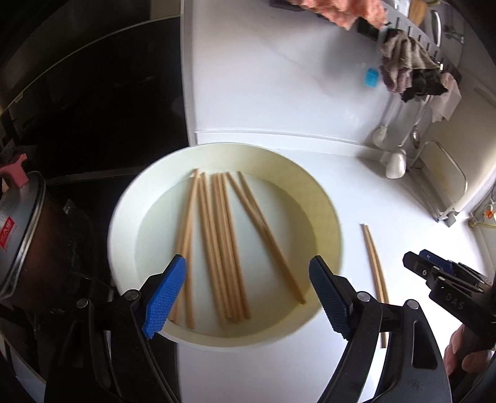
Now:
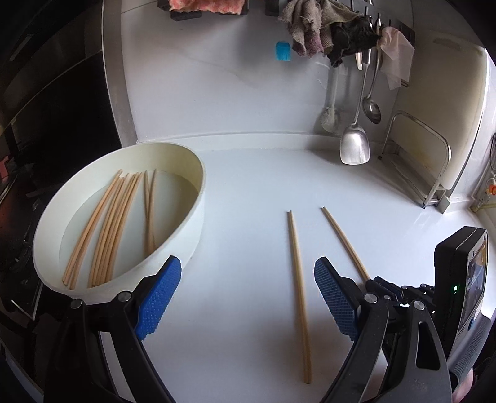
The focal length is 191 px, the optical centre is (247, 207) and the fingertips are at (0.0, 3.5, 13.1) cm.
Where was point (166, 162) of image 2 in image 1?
[256, 166]
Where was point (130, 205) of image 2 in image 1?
[230, 210]
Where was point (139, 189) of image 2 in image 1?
[231, 192]
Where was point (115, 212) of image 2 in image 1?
[215, 215]
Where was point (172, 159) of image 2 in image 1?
[264, 164]
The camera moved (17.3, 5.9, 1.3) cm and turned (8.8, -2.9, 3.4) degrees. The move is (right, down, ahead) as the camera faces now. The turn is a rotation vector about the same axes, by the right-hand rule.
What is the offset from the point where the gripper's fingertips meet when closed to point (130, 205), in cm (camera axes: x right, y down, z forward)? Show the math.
Match in image 1: (230, 210)
Lens distortion: too large to triangulate
Depth by eye ~ 25.7 cm
Right of the camera ~ -18.4 cm
Down from the camera ~ -0.2 cm
From the fingertips = (right, down, depth) - fingertips = (-18.4, -0.2, 25.7) - (0.0, 3.5, 13.1) = (-18.4, -3.7, 12.6) cm
Is that point where the fingertips would close? no
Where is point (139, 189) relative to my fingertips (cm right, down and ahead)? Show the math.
Match in image 1: (231, 192)
Lens distortion: too large to triangulate
Depth by eye ~ 28.6 cm
Right of the camera ~ -18.4 cm
Down from the camera ~ -3.0 cm
From the fingertips = (right, down, depth) - fingertips = (-18.4, -3.0, 28.6) - (0.0, 3.5, 13.1) = (-18.4, -6.5, 15.5) cm
Is that point where the fingertips would close? no
